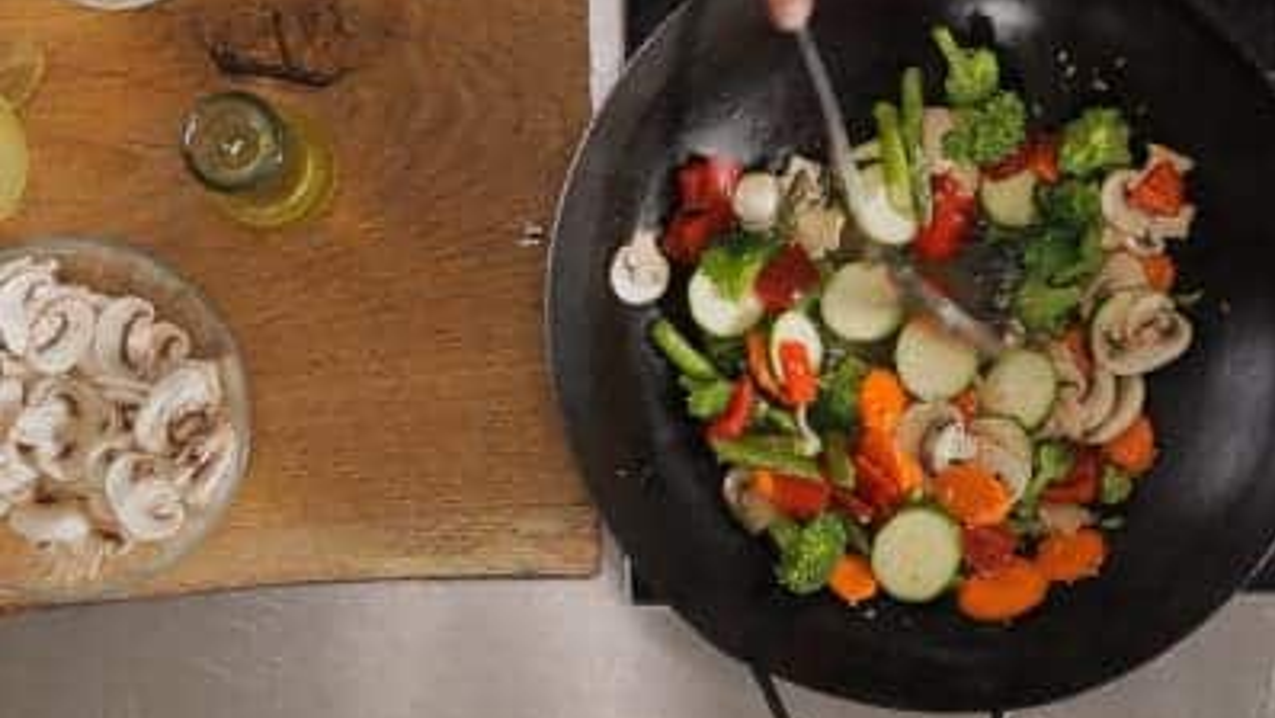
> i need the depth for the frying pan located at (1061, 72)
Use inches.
53.5
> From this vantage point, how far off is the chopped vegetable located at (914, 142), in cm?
135.5
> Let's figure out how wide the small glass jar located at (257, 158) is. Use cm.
5.7
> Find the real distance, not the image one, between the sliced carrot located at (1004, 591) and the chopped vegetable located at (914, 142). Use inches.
8.7
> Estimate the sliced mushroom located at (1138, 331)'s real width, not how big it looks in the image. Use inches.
1.5
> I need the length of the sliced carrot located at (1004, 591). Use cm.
4.4
